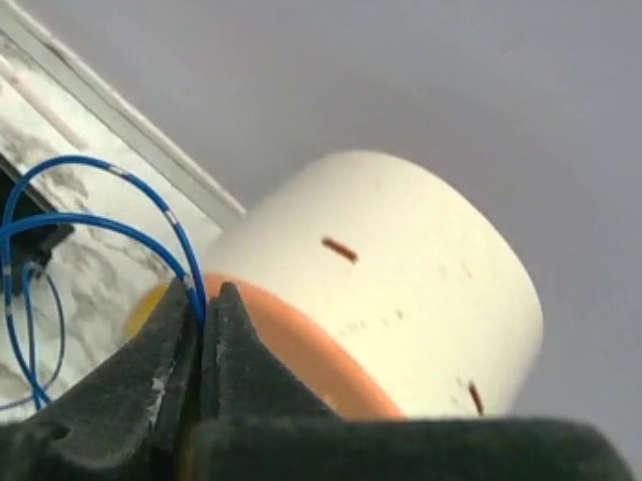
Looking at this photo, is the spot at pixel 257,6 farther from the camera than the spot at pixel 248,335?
Yes.
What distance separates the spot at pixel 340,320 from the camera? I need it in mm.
Roughly 386 mm.
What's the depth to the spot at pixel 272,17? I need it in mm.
Roughly 551 mm.
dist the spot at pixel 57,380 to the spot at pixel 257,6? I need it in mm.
Roughly 328 mm.
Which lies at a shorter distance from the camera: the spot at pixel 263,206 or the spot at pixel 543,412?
The spot at pixel 263,206.
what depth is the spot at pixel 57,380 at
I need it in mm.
Roughly 539 mm.
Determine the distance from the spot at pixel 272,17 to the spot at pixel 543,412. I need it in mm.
Roughly 443 mm.
